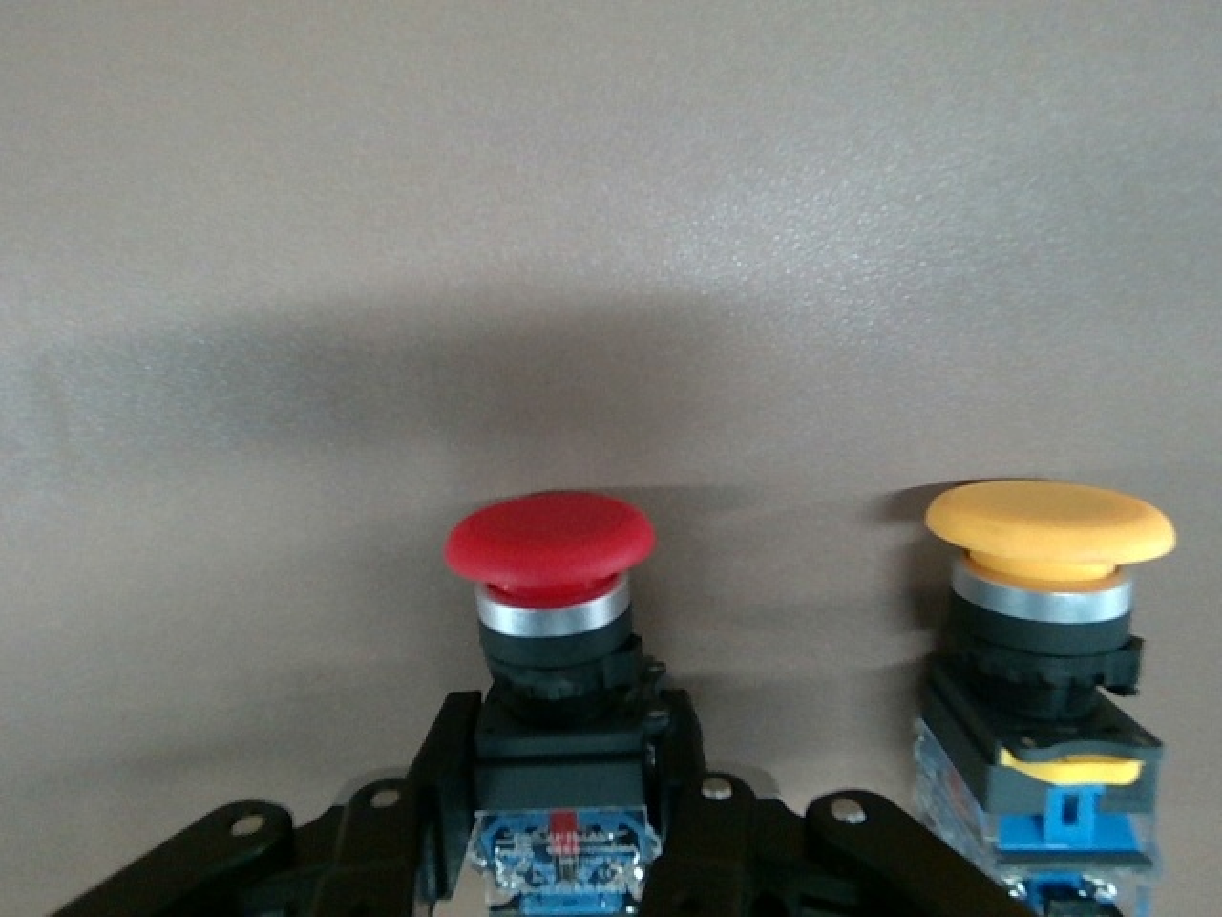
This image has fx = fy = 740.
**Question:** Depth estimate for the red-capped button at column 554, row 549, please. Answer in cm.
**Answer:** approximately 13.2 centimetres

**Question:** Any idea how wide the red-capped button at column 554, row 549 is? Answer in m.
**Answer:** approximately 0.037 metres

